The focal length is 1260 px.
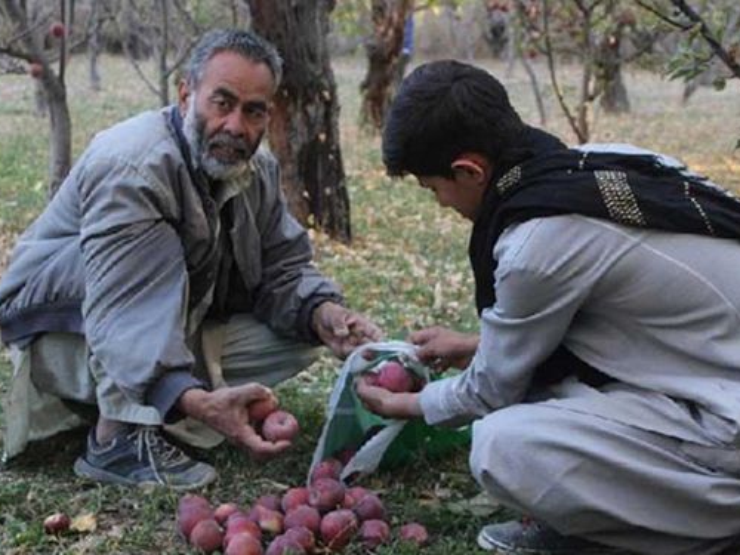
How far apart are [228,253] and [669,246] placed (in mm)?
1596

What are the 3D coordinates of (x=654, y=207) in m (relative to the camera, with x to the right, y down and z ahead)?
(0.64, -0.16, 2.80)

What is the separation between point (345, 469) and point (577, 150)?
43.8 inches

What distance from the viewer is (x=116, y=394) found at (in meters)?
3.62

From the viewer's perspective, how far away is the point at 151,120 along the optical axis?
3.72 meters

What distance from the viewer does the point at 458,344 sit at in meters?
3.43

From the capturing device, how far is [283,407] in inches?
171

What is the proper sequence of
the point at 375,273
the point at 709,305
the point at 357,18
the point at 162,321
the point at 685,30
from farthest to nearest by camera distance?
the point at 357,18 > the point at 375,273 > the point at 685,30 > the point at 162,321 > the point at 709,305

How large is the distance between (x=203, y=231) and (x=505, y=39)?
1020 inches

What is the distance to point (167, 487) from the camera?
3.58 metres

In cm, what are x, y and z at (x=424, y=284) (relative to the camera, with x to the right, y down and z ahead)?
(29, 4, 678)

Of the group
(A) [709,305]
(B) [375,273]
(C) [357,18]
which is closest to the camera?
(A) [709,305]

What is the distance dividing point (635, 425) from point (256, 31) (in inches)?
189

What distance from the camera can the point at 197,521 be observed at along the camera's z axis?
318 cm

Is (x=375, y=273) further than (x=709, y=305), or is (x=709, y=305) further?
(x=375, y=273)

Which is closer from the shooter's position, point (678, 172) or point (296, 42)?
point (678, 172)

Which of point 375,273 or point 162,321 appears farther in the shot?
point 375,273

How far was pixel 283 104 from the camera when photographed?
7.33 metres

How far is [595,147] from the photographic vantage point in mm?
3142

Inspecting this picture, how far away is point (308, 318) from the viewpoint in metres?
3.98

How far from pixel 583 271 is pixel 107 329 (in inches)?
54.4

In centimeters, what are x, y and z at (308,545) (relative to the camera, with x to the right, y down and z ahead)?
(-15, 65, 307)

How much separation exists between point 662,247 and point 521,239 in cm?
31
